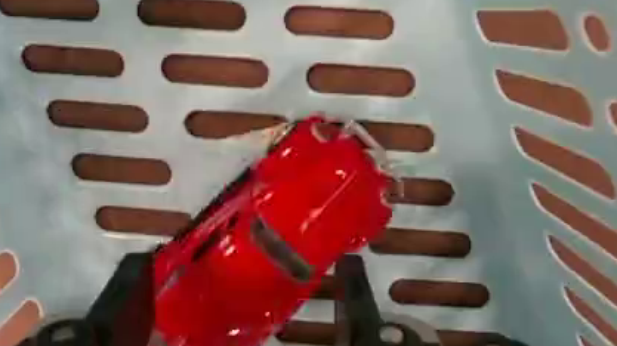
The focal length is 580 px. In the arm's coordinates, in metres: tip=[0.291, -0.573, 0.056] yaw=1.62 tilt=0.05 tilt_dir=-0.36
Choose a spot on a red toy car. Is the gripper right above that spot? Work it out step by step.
Red toy car: pixel (274, 237)
Where the gripper would land: (250, 254)
Gap right in the picture ≈ 0.006 m
Gap up in the picture ≈ 0.006 m
Picture right, in the arm's axes = (cos(yaw), sin(yaw)) = (cos(1.62), sin(1.62)) = (-0.049, 0.999)
Picture up, in the arm's axes = (-sin(yaw), cos(yaw)) = (-0.999, -0.049)
Move = gap right × picture right + gap up × picture up = 0.006 × (-0.049, 0.999) + 0.006 × (-0.999, -0.049) = (-0.006, 0.006) m
New position = tip + move = (0.291, -0.573) + (-0.006, 0.006) = (0.285, -0.567) m
Distance to move = √((-0.006)² + 0.006²) = 0.008 m
Lined up (within 0.02 m)? 0.008 < 0.02, so yes
